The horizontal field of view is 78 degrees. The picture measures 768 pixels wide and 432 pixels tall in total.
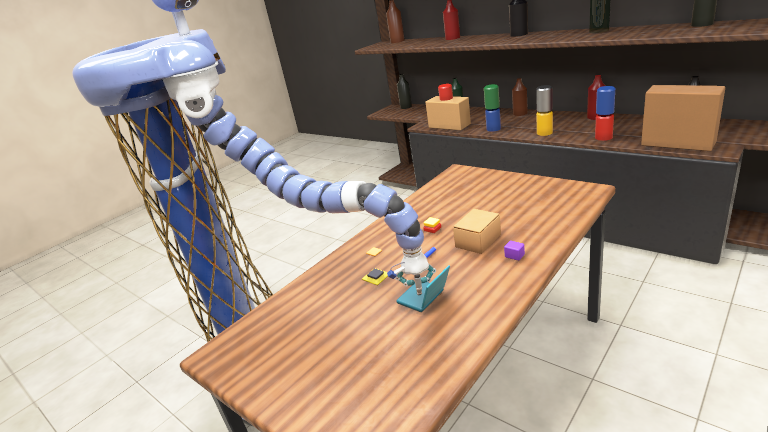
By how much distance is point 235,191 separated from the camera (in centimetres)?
484.1

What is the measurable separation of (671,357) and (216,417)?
2.132 m

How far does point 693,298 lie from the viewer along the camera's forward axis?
2459mm

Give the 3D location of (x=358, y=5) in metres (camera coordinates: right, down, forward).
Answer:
(-0.253, -2.086, 4.742)

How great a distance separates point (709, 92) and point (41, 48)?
4871mm

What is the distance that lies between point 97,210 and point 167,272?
158.0 centimetres

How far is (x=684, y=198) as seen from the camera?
2588mm

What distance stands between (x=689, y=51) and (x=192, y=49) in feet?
8.821

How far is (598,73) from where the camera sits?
3095 millimetres

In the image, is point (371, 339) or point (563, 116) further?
point (563, 116)

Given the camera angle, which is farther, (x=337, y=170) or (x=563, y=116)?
(x=337, y=170)

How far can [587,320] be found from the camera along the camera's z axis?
8.032 ft

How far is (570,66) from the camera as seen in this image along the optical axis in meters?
3.186

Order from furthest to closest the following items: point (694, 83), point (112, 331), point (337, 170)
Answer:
point (337, 170) → point (112, 331) → point (694, 83)

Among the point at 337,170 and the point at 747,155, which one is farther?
the point at 337,170

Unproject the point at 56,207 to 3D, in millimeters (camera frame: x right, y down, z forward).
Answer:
(-2975, -77, 4345)

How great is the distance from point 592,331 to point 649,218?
2.753 feet

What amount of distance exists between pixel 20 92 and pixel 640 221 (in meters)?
4.807

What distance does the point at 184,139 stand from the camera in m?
1.840

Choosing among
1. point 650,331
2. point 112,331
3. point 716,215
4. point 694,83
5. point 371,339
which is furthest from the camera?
point 112,331

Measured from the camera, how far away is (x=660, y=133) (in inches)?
100.45

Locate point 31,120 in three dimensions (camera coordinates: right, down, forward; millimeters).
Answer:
(-3009, -815, 4084)

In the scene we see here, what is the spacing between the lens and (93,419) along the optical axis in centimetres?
241.9
